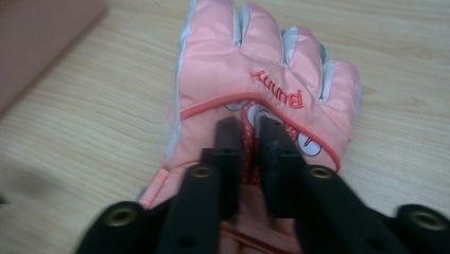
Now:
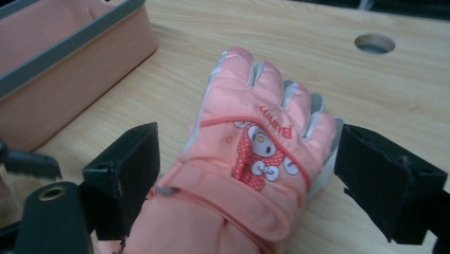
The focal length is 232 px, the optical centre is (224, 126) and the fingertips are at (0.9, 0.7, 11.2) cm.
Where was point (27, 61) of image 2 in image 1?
out of view
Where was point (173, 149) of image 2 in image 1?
[149, 132]
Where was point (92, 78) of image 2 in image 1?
[24, 52]
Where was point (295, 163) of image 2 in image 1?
[314, 139]
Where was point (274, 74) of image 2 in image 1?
[266, 19]
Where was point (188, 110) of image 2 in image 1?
[161, 82]
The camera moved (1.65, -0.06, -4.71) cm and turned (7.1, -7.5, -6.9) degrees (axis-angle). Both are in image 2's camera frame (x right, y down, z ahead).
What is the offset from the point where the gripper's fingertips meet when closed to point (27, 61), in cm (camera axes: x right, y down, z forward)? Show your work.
In image 1: out of view, so can't triangulate
Depth by eye ~ 22.8 cm
Right of the camera ~ -19.7 cm
Down from the camera ~ -6.5 cm
From the fingertips = (right, down, depth) - fingertips = (-19.7, -6.5, 22.8) - (0.9, 0.7, 11.2) = (-20.6, -7.2, 11.6) cm
Between the fingers? no
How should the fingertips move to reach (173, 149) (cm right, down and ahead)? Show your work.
In image 1: (149, 132)
Lens distortion: small
Without the rotation = (149, 132) rotated by (-7.1, 7.5, 6.9) degrees = (179, 153)
Parallax in x = 179 - 173 = 6 px, too small to triangulate
Depth by eye ~ 24.8 cm
Right of the camera = (x - centre x) * depth / focal length = (173 - 224) * 24.8 / 232 = -5.5 cm
Down from the camera = (y - centre y) * depth / focal length = (149 - 126) * 24.8 / 232 = 2.5 cm
From the fingertips = (right, down, depth) - fingertips = (-5.5, 2.5, 24.8) - (0.9, 0.7, 11.2) = (-6.4, 1.8, 13.6) cm
Between the fingers? no
